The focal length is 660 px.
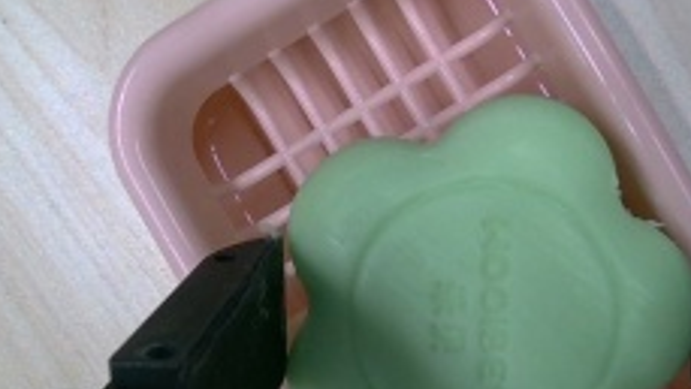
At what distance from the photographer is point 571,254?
3.56 inches

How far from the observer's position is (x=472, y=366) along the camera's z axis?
0.092 metres

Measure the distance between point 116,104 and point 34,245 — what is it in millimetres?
57

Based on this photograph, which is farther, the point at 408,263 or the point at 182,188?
the point at 182,188

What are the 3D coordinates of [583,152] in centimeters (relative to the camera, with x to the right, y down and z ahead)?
(3.5, -0.6, 9.3)

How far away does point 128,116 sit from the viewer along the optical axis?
4.63 inches

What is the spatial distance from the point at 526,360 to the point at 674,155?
0.149 ft

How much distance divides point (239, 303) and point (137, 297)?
8.2cm

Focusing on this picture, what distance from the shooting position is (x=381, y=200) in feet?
0.316

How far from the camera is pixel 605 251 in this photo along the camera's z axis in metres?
0.090

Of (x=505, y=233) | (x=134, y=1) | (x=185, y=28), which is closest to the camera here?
(x=505, y=233)

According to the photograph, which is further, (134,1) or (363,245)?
(134,1)

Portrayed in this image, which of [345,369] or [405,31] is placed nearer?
[345,369]

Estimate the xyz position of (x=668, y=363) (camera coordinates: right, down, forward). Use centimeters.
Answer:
(4.7, 2.5, 8.9)

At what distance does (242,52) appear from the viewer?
0.122 m

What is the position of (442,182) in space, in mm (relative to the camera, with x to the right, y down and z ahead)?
(14, -2, 95)

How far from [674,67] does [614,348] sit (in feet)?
0.242

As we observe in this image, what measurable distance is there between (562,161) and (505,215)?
0.038ft

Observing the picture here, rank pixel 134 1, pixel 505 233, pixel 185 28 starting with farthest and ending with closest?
pixel 134 1 → pixel 185 28 → pixel 505 233

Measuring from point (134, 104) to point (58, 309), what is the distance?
65 mm

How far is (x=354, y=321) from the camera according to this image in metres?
0.096

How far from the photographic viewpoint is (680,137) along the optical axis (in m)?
0.134

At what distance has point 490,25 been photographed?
0.418 ft
